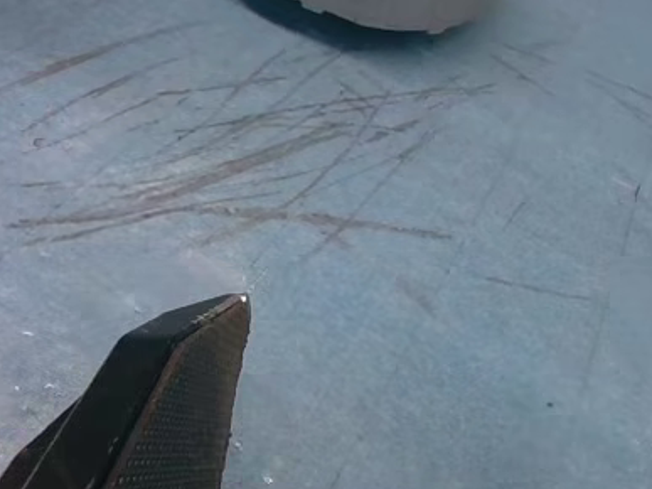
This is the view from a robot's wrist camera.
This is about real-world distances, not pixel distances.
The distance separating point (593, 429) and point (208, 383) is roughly 4 inches.
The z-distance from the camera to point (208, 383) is 3 inches.
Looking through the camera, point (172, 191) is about 6 inches away.
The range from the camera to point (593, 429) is 5 inches.
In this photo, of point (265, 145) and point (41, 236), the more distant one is point (265, 145).
